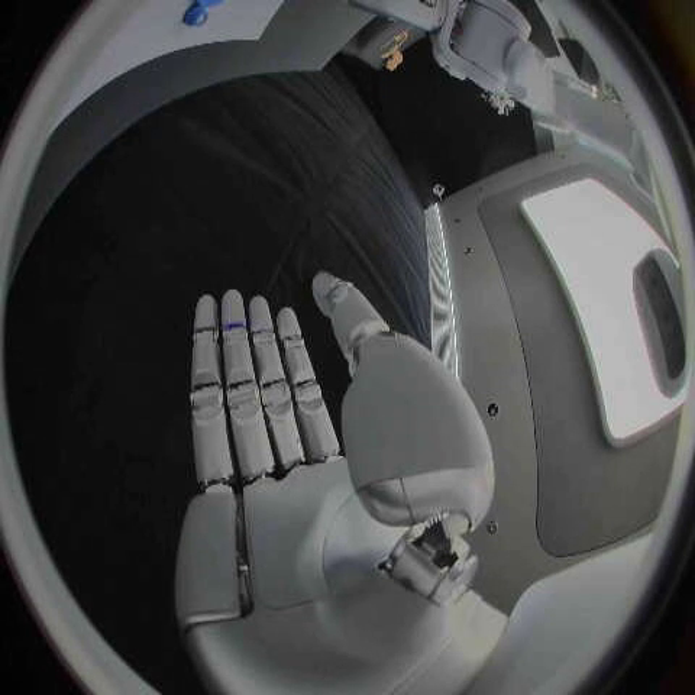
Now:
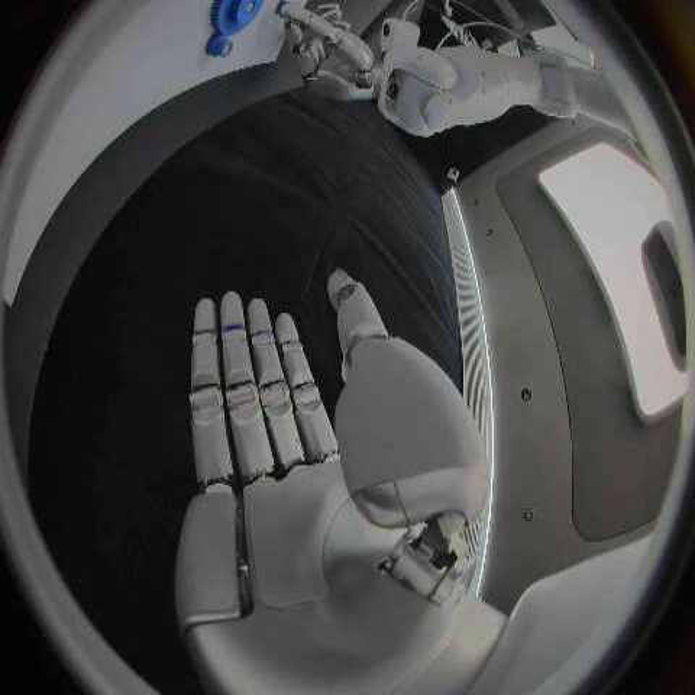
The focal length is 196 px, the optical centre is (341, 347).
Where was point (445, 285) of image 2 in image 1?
[420, 298]
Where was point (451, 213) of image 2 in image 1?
[432, 227]
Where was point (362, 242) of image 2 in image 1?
[338, 241]
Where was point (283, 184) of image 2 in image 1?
[262, 171]
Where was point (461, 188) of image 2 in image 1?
[444, 205]
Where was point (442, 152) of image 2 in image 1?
[431, 166]
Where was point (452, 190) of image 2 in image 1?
[436, 205]
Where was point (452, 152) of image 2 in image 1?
[441, 168]
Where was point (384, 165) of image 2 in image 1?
[370, 170]
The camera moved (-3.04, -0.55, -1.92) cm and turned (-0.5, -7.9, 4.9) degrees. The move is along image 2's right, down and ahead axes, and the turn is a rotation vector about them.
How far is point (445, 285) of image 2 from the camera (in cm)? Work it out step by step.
In image 1: (420, 298)
Lens distortion: too large to triangulate
Depth by eye ≈ 171.2 cm
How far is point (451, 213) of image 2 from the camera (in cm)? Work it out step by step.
In image 1: (432, 227)
Lens distortion: too large to triangulate
Depth by eye ≈ 242.6 cm
